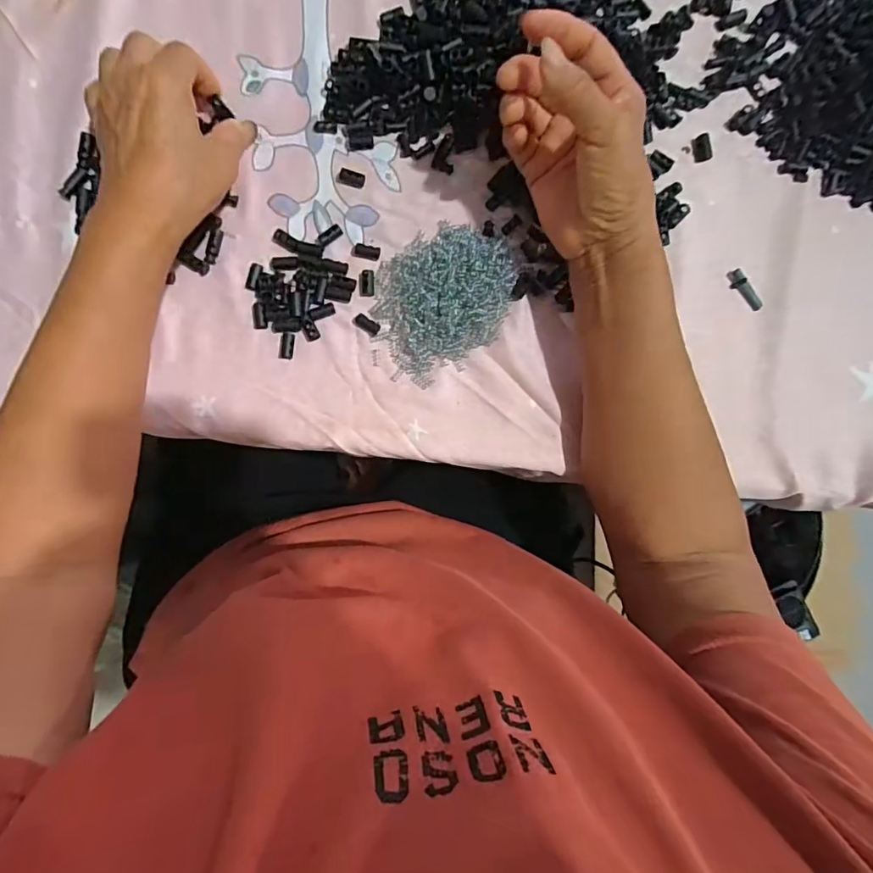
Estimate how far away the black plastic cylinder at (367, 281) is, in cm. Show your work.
Opposite edges: (366, 269), (366, 297)
Real span ≈ 2.1 cm
Apparent span = 297 − 269 = 28 px
Focal length ≈ 490 px
Depth = focal length × real span ÷ apparent span = 490 × 2.1 ÷ 28 = 36.8 cm
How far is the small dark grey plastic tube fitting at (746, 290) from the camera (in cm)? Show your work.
Opposite edges: (729, 271), (759, 311)
Real span ≈ 3.8 cm
Apparent span = √((759 − 729)² + (311 − 271)²) = 50 px
Depth = focal length × real span ÷ apparent span = 490 × 3.8 ÷ 50 = 37.2 cm
